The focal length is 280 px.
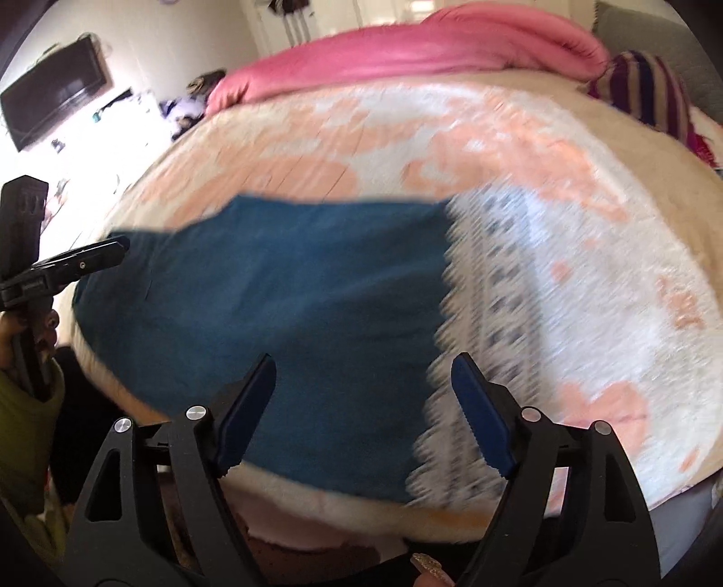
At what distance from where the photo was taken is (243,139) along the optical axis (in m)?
0.483

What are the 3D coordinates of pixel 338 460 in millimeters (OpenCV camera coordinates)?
(-12, 89, 122)

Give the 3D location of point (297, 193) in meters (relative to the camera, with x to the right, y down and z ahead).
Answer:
(-0.072, -0.106, 0.293)

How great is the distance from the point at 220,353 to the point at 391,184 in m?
0.216

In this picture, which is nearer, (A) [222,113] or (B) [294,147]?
(B) [294,147]

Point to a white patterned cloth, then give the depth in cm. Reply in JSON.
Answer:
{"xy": [487, 290], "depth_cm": 16.0}

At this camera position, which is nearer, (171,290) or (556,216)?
(556,216)

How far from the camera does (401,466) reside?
0.115 metres

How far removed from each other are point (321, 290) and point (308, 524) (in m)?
0.151

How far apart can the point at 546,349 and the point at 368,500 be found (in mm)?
129

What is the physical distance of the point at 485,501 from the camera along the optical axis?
3.63 inches

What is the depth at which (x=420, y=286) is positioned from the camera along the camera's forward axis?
0.555ft

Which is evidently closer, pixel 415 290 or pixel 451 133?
pixel 415 290

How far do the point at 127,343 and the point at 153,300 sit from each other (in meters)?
0.052

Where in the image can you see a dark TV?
[54,95]

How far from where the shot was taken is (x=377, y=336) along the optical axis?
0.513ft

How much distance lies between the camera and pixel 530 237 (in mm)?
181

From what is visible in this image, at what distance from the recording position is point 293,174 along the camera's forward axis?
324mm

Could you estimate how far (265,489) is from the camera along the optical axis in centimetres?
12.7
